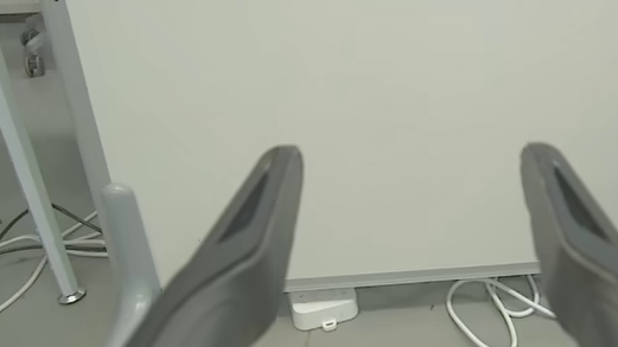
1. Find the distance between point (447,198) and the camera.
74.9 cm
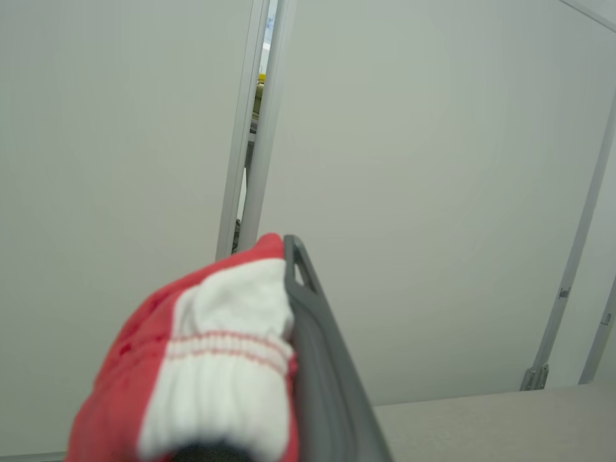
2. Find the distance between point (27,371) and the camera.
50.2 cm
